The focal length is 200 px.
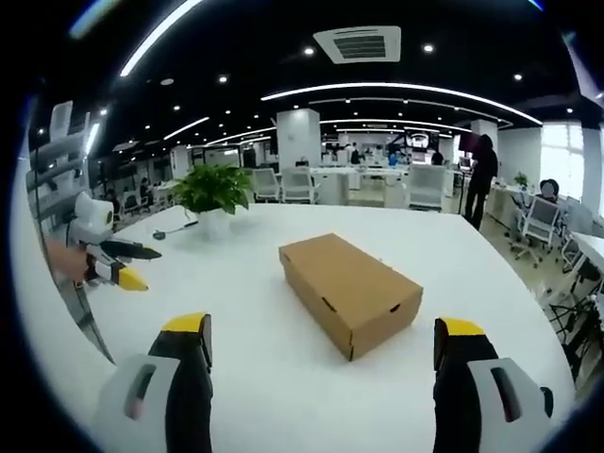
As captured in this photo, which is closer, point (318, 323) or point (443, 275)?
point (318, 323)

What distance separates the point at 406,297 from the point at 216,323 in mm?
325

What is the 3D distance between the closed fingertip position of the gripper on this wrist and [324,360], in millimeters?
201

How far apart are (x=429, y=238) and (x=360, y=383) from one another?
60.1cm

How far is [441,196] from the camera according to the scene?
198.3cm

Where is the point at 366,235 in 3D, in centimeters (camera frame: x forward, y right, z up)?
(64.4, 16.5, -1.9)

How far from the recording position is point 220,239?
54.0cm

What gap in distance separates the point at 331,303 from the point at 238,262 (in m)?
0.290

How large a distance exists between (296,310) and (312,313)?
0.037 metres

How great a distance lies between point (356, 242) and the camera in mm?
599

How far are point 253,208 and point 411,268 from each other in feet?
1.990

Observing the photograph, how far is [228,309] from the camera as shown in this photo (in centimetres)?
33.2

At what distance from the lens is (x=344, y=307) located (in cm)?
25.6

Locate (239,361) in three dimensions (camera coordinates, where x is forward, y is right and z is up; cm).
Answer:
(24.1, -11.9, -20.4)

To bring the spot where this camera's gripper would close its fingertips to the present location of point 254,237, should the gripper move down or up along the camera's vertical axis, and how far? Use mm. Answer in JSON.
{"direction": "up", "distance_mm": 33}

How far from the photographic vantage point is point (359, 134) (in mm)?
5078

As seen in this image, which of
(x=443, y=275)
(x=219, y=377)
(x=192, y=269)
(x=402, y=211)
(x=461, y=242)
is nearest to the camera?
(x=219, y=377)

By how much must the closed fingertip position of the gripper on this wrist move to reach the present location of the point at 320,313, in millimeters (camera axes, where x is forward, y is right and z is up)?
(173, -5, -80)

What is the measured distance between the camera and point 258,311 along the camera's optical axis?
1.108 ft

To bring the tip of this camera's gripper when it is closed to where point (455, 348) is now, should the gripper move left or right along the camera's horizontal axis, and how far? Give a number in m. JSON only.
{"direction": "right", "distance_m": 0.051}

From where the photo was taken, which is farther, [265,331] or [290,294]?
[290,294]

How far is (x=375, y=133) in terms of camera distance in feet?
16.128

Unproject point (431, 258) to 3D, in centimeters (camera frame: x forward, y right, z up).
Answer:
(54.5, 35.9, -8.8)

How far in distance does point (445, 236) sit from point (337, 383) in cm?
71.1

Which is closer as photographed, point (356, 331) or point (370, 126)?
point (356, 331)

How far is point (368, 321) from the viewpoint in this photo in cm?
23.6

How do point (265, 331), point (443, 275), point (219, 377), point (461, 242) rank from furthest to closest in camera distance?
1. point (461, 242)
2. point (443, 275)
3. point (265, 331)
4. point (219, 377)
